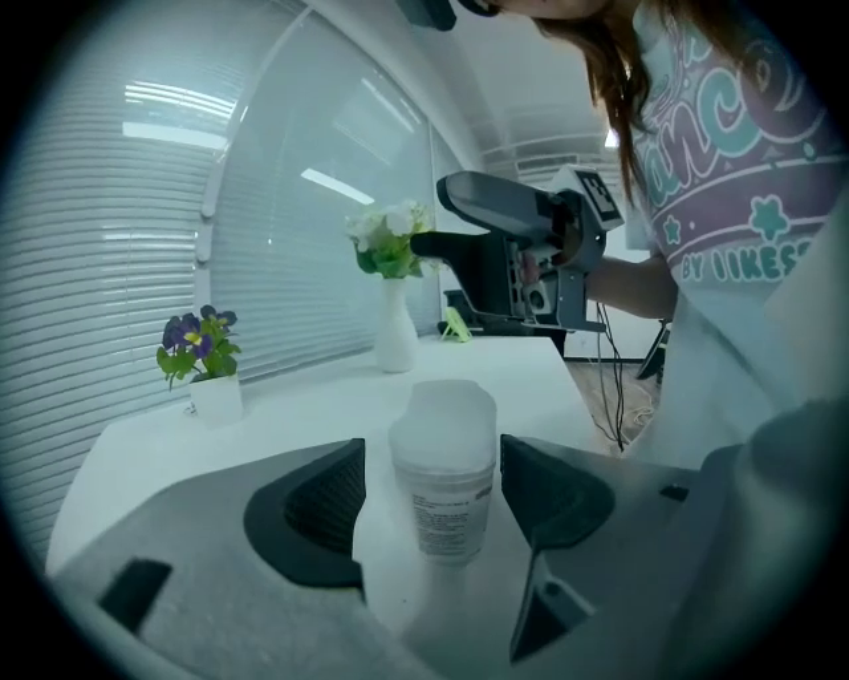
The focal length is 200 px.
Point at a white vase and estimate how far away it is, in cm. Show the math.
Pixel: (395, 345)
Edges: (378, 326), (413, 326)
Span in the image = 413 − 378 = 35 px
Actual span ≈ 7.4 cm
Distance from the camera = focal length × actual span / span in the image = 200 × 7.4 / 35 = 42.3 cm
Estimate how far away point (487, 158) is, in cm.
232.8
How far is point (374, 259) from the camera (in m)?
0.363
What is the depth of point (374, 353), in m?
0.626
